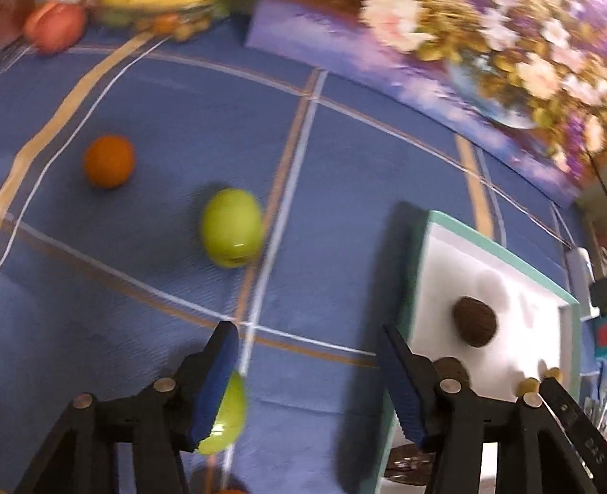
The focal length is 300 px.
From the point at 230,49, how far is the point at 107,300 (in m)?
0.289

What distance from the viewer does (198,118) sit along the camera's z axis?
0.224 metres

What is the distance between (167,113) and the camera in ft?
0.717

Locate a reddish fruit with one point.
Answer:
(56, 25)

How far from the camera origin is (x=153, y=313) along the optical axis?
16.2cm

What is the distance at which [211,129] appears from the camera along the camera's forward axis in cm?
22.3

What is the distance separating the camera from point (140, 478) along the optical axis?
0.127 feet

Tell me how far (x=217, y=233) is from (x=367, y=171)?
0.495 feet

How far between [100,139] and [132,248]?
82mm

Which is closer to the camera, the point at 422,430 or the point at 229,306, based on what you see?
the point at 422,430

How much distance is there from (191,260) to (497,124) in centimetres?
40.0

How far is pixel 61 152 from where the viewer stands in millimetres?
176

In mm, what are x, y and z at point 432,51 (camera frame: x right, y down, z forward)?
(148, -225, 263)

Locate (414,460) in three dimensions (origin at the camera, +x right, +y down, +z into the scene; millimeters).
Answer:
(71, 137, 145)

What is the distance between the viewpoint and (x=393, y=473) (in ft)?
0.471

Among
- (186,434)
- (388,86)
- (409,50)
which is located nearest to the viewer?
(186,434)

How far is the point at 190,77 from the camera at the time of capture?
9.51 inches

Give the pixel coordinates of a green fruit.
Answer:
(232, 228)

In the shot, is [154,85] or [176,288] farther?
[154,85]
